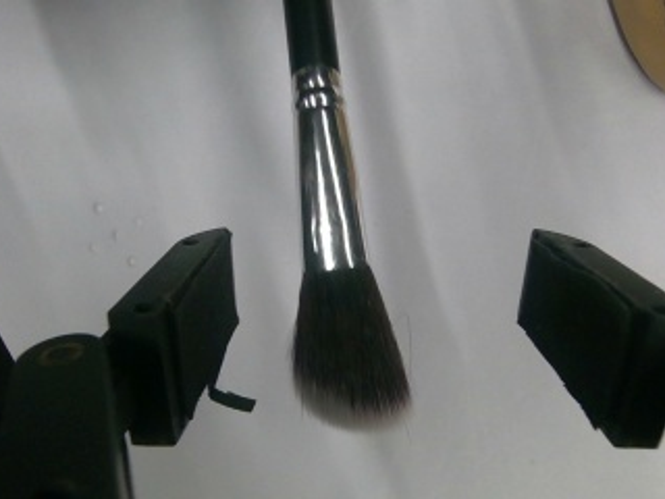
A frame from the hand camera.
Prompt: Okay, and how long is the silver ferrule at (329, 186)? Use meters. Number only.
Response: 0.046

